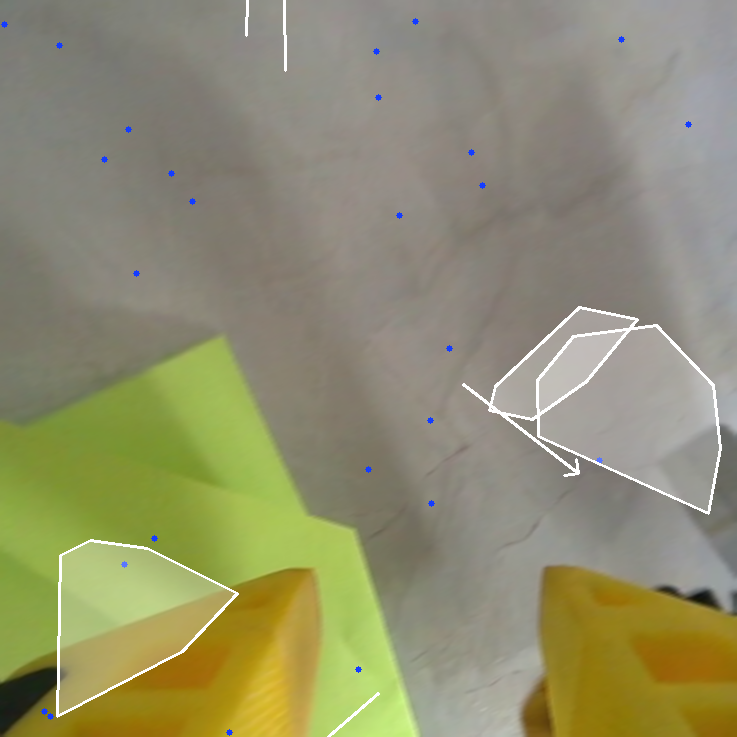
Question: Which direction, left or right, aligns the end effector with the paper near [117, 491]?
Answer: Left

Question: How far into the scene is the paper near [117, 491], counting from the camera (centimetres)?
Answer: 15 centimetres

